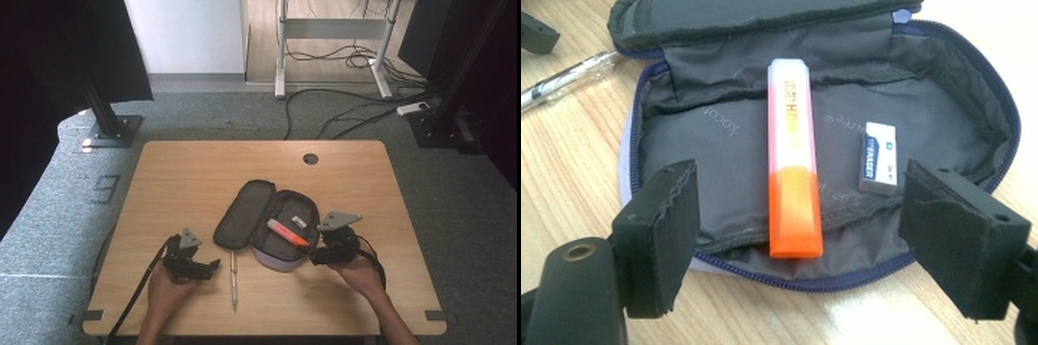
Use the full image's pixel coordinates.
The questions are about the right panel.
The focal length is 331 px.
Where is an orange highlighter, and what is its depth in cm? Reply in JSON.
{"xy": [792, 163], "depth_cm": 16.6}
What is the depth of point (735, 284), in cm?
15.8
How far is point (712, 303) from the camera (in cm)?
15.4
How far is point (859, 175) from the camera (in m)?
0.180
